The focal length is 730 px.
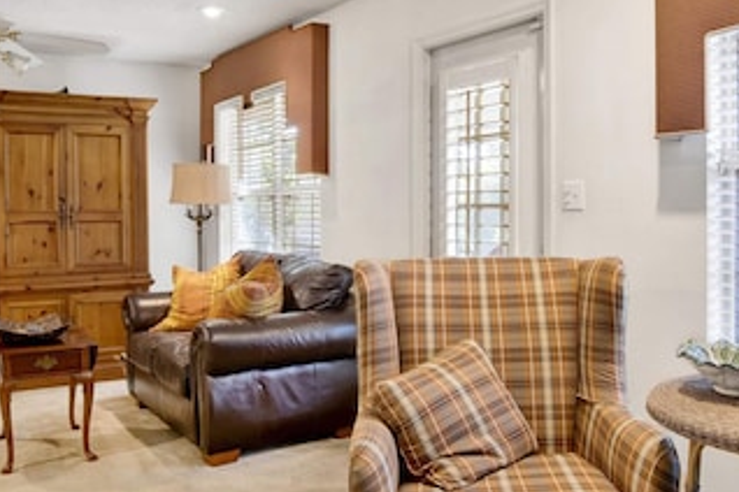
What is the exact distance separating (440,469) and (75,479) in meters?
2.02

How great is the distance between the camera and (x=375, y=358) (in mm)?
2188

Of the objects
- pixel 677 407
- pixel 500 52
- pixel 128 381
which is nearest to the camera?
pixel 677 407

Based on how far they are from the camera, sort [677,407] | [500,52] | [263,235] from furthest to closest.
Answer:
1. [263,235]
2. [500,52]
3. [677,407]

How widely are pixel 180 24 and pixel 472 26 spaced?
238 centimetres

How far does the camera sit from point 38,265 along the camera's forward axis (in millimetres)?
5142

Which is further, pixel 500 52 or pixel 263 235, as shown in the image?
pixel 263 235

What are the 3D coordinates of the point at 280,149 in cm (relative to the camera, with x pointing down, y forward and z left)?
(-68, 515, 61)

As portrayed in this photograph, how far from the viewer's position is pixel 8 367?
3.41 m

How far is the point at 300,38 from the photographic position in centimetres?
463

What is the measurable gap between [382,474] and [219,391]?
5.76ft

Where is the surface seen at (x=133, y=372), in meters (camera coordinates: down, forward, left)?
(0.75, 4.46, 1.39)

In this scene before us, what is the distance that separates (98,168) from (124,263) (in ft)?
2.32

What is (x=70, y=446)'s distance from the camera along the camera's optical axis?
3728 millimetres

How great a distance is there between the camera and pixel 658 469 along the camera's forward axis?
5.66ft

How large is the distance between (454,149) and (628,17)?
1.18 meters

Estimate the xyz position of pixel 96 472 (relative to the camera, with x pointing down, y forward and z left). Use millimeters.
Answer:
(1008, 3364, 1207)

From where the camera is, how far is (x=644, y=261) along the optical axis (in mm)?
2575

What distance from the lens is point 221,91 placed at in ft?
19.1

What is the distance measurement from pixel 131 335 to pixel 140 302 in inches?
7.8

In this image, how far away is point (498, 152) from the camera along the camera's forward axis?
3.31 m

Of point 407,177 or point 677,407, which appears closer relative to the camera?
point 677,407

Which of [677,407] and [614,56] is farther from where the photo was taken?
[614,56]
